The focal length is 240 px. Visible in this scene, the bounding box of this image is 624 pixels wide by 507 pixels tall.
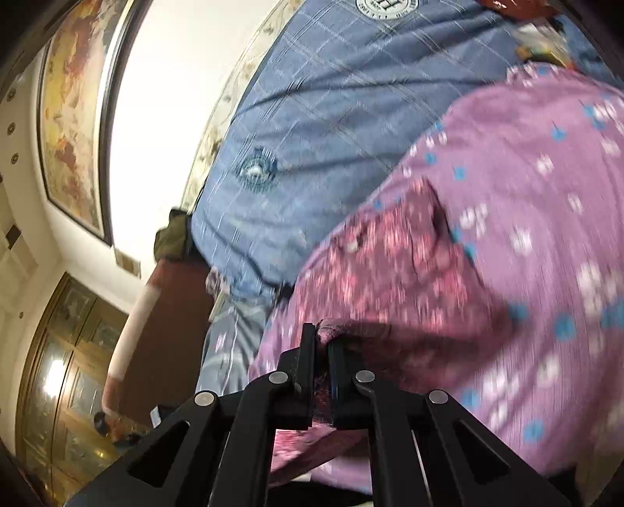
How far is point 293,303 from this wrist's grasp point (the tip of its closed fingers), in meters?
0.556

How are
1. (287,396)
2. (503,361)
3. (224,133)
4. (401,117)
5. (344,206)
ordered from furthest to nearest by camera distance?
(224,133), (344,206), (401,117), (503,361), (287,396)

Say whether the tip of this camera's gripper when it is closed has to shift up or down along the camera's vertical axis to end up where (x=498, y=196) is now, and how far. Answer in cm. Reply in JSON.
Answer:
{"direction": "up", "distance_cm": 12.2}

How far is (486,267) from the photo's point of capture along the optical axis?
0.719 feet

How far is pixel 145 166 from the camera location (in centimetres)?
91.4

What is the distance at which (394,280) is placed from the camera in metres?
0.332

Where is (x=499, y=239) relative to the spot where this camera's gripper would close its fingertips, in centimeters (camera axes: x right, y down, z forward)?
(20.6, -6.6, 8.4)

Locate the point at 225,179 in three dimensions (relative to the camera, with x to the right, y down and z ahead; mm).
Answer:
(-276, -261, 663)

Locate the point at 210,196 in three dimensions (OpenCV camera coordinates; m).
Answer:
(-0.358, -0.233, 0.737)

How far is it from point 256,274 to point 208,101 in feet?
2.275

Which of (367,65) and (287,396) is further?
(367,65)

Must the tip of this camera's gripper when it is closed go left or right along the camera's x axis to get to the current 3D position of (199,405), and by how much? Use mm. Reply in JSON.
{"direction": "left", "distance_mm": 38}

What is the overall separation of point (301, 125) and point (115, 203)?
4.581ft

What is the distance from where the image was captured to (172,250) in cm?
97.3

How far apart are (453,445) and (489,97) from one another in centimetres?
46.9

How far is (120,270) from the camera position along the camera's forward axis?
162.9 centimetres

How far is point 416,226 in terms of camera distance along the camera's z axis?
0.326m

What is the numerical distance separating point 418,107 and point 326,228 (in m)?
0.365

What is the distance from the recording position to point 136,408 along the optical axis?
1.982ft

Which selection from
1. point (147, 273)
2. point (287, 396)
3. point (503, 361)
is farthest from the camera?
point (147, 273)

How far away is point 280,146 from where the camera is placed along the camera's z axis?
530 millimetres

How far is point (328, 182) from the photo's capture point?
0.537m

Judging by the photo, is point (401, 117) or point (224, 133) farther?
point (224, 133)

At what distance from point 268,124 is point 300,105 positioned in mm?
100

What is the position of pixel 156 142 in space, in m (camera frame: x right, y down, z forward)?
(-0.735, -0.568, 0.820)

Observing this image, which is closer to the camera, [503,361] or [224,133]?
[503,361]

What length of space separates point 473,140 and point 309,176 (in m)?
0.377
